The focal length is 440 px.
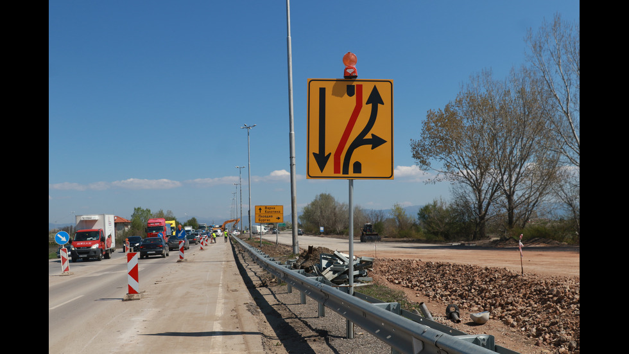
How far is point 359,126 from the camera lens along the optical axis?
214 inches

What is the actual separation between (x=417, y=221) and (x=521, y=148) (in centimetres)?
3025

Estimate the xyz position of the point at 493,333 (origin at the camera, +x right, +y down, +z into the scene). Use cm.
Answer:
(283, 246, 694)

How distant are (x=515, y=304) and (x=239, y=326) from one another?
17.2 feet

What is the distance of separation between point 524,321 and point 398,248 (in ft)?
93.9

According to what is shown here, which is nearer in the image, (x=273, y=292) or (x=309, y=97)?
(x=309, y=97)

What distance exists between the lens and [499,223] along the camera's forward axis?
134ft

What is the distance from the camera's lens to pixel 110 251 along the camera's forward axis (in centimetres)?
3394

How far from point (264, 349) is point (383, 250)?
82.9 ft

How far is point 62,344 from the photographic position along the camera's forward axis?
6910mm

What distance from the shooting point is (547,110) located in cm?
3319

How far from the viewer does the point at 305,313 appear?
28.1 ft

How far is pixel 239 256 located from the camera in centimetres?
2988

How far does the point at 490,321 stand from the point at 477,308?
3.41 ft

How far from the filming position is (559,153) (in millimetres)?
34094

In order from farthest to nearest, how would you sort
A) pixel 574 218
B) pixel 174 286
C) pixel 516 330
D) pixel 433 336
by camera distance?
1. pixel 574 218
2. pixel 174 286
3. pixel 516 330
4. pixel 433 336

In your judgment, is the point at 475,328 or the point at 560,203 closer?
the point at 475,328

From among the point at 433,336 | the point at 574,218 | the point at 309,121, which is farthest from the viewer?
the point at 574,218

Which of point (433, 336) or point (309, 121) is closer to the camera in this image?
point (433, 336)

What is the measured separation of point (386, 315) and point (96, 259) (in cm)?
3300

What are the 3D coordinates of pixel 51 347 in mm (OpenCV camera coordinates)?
(-3998, 2581, 6672)

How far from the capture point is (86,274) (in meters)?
21.2

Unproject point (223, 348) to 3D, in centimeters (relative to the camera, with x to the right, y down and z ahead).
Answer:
(-129, 242, 622)
